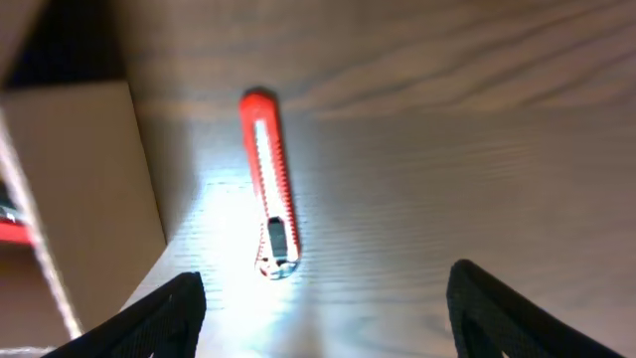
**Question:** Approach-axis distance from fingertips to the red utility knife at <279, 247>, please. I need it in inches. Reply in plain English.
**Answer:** Along the gripper's pointing direction, the red utility knife at <279, 247> lies ahead of the fingertips by 6 inches.

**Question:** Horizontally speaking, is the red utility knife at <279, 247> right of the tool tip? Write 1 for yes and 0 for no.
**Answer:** 0

